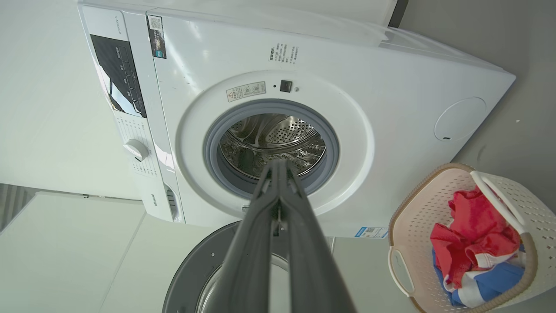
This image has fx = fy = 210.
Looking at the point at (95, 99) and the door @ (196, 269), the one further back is the point at (95, 99).
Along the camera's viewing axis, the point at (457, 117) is 46 cm out.
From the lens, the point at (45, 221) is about 119 cm away.
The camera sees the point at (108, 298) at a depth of 90 cm.
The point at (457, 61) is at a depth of 39 cm.
